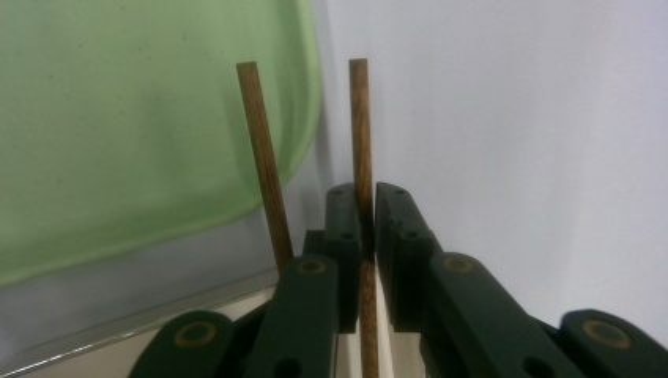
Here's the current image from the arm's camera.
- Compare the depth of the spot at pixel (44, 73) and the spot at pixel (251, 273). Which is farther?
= spot at pixel (251, 273)
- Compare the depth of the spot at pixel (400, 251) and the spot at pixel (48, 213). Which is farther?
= spot at pixel (48, 213)
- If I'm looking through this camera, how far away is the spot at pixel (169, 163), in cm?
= 10
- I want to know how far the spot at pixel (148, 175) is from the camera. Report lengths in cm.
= 10
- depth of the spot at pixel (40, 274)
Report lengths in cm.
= 9
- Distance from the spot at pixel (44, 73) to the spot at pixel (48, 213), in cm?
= 4
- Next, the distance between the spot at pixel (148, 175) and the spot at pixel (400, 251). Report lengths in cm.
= 8
